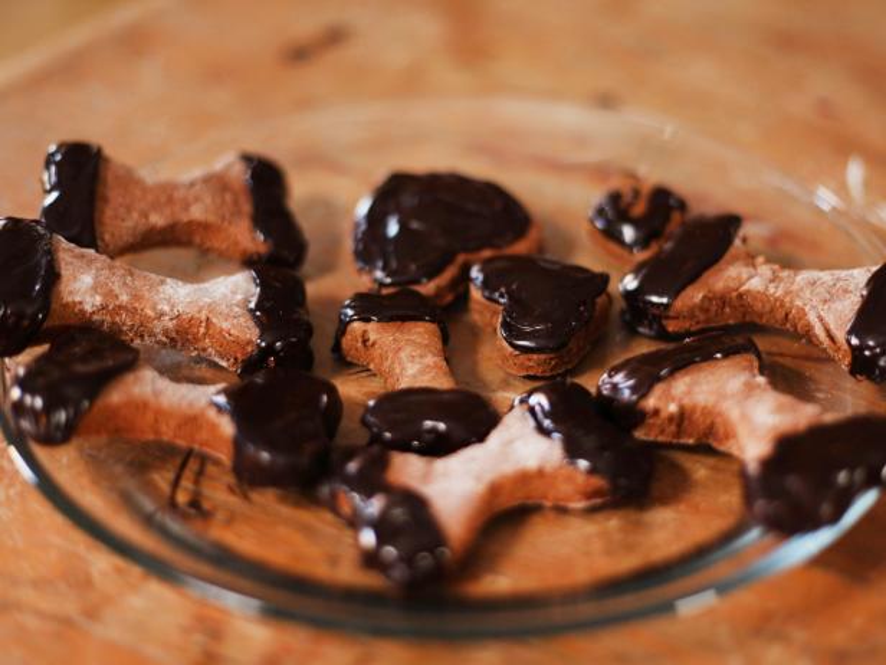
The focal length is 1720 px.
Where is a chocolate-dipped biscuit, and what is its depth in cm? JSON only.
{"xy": [177, 412], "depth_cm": 38.5}
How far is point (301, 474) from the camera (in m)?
0.373
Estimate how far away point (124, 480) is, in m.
0.388
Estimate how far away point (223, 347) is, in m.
0.414
